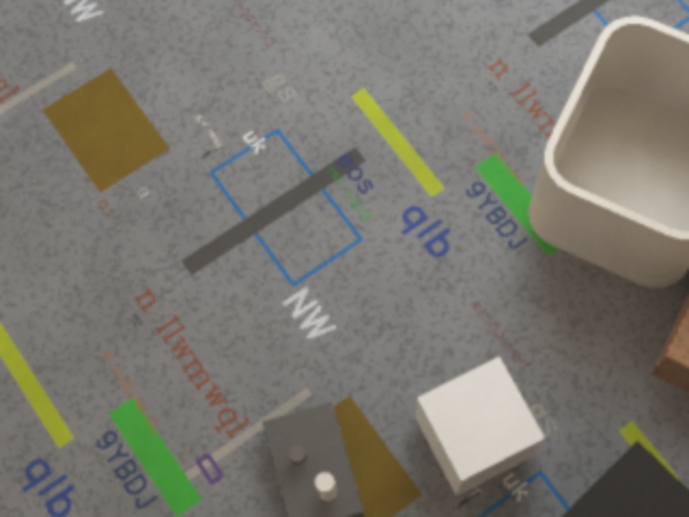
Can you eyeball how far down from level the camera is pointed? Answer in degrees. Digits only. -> 70
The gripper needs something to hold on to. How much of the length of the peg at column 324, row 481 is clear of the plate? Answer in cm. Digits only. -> 3.2
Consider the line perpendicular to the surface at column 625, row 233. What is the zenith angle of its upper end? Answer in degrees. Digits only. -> 90
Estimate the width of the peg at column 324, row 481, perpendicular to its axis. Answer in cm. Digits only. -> 1.0
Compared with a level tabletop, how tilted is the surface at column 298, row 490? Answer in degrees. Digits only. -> 0
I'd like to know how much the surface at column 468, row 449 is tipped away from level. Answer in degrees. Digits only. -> 0
